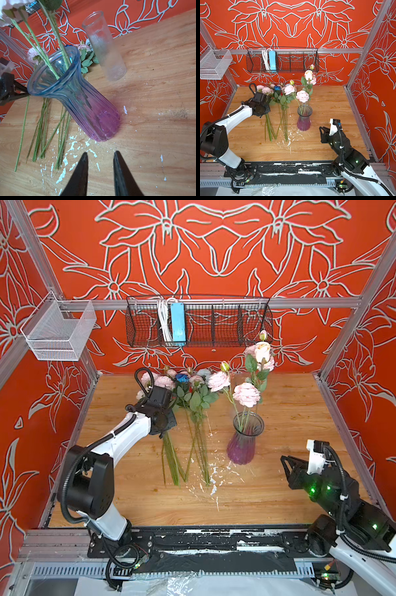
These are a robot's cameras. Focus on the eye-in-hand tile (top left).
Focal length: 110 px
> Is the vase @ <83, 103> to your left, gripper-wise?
yes
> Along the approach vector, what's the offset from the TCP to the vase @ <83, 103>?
approximately 12.0 cm
